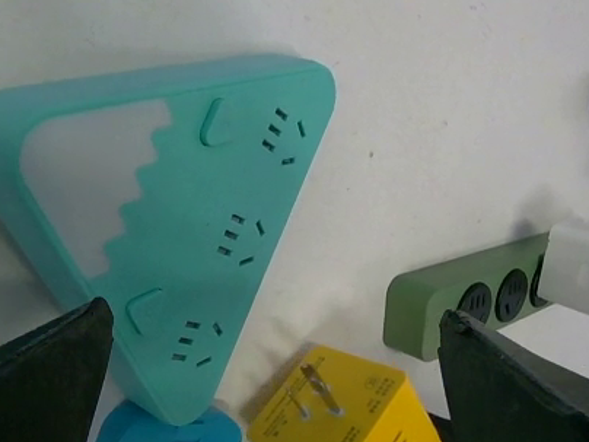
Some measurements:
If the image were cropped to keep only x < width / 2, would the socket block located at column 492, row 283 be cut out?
yes

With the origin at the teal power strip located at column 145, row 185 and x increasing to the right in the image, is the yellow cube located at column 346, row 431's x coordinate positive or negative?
positive

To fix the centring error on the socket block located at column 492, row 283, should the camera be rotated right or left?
right

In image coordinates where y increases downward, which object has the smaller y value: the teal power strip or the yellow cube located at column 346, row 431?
the teal power strip

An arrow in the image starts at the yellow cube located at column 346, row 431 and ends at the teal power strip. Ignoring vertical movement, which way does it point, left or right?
left

